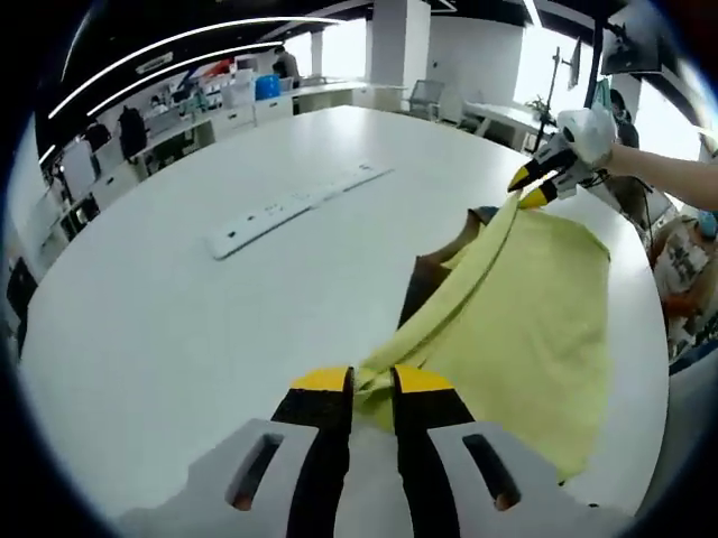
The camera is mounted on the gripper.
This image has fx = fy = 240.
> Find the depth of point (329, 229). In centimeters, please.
25.0 centimeters
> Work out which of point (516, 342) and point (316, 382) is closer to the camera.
point (316, 382)
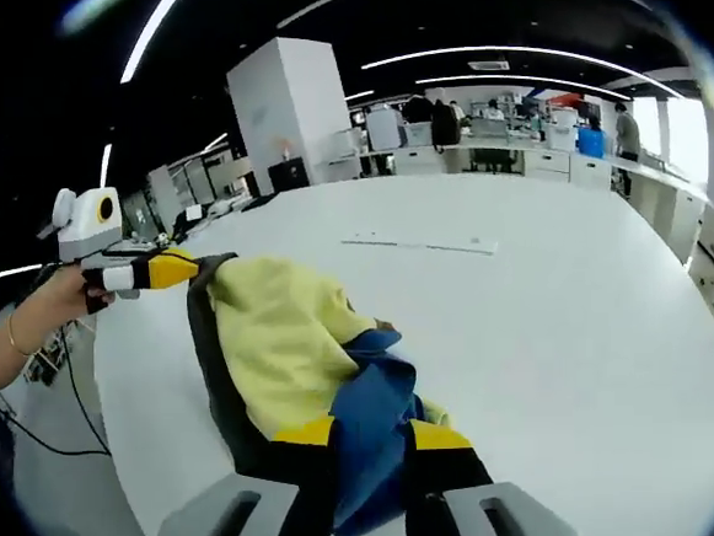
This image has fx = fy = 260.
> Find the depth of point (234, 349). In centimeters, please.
13.9 centimeters
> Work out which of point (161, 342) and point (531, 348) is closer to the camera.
point (531, 348)
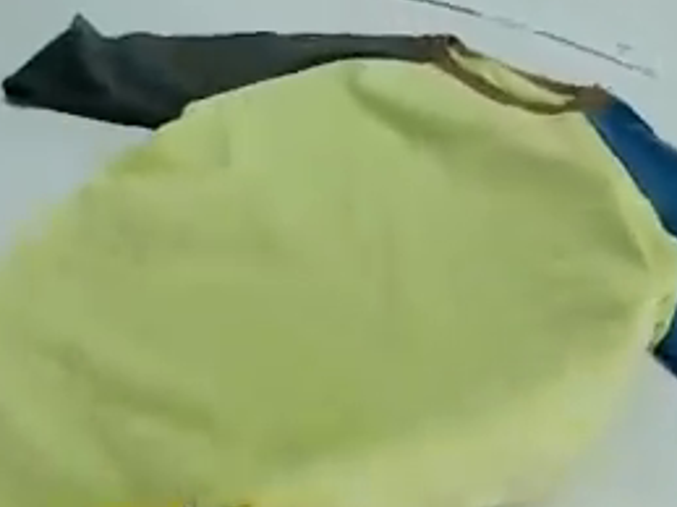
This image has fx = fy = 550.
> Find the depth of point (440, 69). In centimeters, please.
36.3 centimeters
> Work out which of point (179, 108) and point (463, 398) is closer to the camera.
point (463, 398)
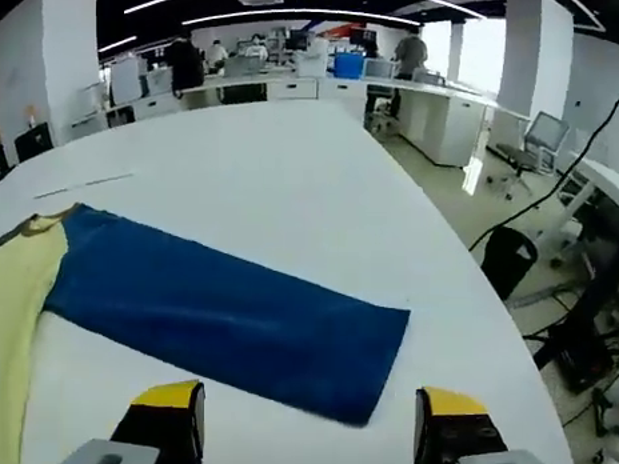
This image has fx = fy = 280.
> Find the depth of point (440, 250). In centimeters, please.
24.3 centimeters
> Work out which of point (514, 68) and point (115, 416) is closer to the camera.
point (115, 416)
